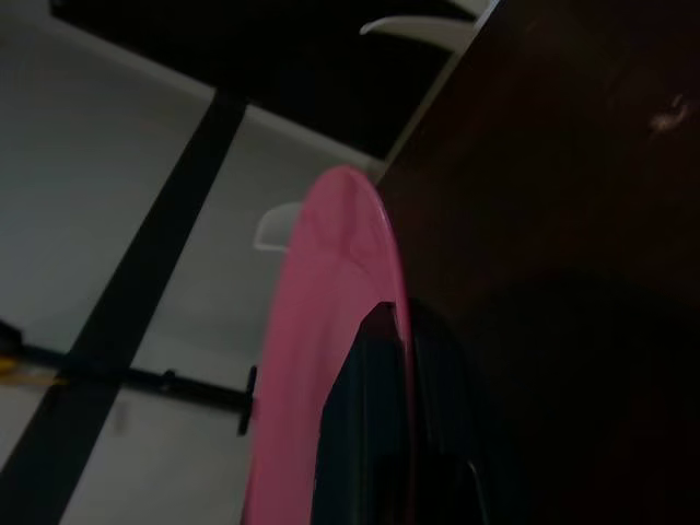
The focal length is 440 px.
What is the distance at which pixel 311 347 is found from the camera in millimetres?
208

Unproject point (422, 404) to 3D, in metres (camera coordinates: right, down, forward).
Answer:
(0.012, 0.025, 0.073)

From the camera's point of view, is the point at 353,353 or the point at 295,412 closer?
the point at 353,353

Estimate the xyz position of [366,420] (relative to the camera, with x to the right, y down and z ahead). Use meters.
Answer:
(0.003, 0.026, 0.070)

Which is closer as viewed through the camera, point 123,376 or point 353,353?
point 353,353

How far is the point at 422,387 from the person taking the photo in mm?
76

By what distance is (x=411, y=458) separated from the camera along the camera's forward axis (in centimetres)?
6.7

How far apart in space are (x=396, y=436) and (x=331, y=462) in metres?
0.011

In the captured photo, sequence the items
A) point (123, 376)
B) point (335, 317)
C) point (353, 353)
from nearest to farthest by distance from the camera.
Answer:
point (353, 353) < point (335, 317) < point (123, 376)

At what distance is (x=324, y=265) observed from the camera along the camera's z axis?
0.202 m

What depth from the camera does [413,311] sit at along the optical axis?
3.73 inches

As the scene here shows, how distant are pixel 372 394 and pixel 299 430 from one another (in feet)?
0.474

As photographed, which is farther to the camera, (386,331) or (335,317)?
(335,317)

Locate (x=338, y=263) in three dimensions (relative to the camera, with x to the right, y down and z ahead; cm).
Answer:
(-0.5, 0.3, 19.2)

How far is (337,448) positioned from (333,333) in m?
0.125

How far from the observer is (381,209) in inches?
4.65

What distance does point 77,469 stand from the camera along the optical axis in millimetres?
952

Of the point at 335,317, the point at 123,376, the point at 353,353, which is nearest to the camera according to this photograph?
the point at 353,353

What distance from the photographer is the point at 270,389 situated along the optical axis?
22.5 centimetres

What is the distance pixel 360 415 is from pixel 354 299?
0.110m

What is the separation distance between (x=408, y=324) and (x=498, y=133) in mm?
252

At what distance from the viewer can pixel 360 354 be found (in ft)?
0.266

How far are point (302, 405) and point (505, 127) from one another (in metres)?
0.218
